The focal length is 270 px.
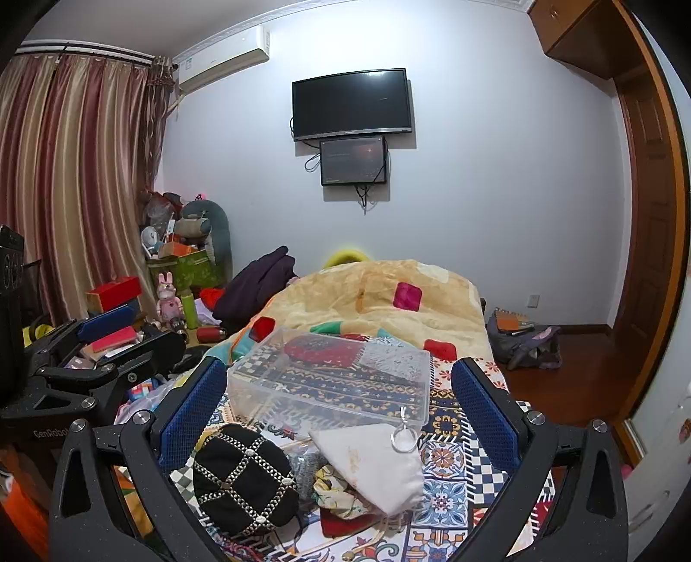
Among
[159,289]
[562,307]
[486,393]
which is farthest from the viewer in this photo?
[562,307]

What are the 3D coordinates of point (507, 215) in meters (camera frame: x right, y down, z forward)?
(1.048, -0.443, 1.370)

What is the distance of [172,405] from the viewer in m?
0.072

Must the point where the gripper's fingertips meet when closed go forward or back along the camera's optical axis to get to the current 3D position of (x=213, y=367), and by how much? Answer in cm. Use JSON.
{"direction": "back", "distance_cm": 3.2}

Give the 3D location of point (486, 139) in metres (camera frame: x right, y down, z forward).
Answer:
(0.899, -0.891, 1.255)

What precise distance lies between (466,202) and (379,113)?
741 mm

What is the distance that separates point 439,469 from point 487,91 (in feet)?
6.149

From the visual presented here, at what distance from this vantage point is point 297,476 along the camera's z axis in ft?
0.698

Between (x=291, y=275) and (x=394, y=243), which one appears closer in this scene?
(x=291, y=275)

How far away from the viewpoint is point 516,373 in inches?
46.71

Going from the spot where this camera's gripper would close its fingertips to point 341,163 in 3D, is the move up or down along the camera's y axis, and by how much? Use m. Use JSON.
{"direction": "up", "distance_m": 0.767}

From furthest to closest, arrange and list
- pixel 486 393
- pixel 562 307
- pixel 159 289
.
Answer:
pixel 562 307, pixel 159 289, pixel 486 393

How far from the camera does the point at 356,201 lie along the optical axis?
1.604 m

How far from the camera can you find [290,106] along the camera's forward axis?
1.492 m

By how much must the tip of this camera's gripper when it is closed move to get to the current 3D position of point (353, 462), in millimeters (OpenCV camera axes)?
(14, 127, 80)

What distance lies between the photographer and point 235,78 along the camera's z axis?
58.92 inches

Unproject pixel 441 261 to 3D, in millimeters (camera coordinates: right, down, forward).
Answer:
(648, -156, 1585)

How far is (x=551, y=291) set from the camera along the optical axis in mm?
1415

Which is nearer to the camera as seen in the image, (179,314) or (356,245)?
(179,314)

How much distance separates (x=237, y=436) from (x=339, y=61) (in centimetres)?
197.5

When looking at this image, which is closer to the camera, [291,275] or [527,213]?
[291,275]

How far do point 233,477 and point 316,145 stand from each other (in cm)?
173.4

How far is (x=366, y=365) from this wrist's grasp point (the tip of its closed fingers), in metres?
0.360

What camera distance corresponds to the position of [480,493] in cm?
20.7

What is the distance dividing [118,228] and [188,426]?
2.084 meters

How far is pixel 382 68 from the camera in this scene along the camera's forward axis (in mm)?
1262

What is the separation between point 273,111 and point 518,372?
2265mm
